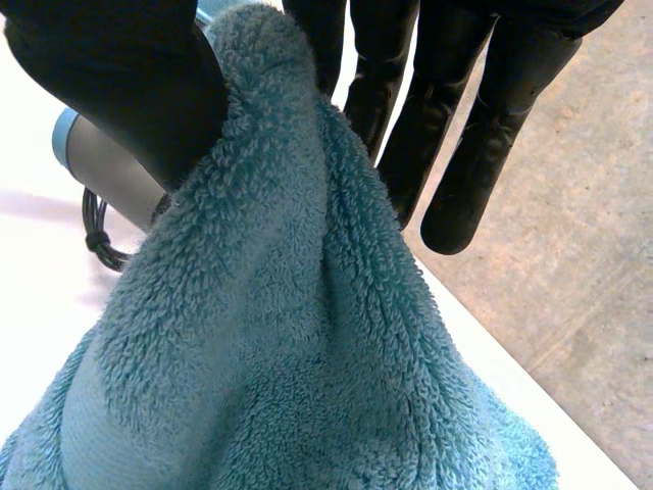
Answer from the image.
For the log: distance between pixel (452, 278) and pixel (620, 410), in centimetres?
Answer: 36
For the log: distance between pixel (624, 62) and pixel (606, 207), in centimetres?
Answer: 25
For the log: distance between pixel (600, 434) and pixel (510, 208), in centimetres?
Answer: 41
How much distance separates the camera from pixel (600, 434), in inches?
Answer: 25
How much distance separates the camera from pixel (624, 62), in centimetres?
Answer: 67
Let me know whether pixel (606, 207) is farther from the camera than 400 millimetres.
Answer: Yes
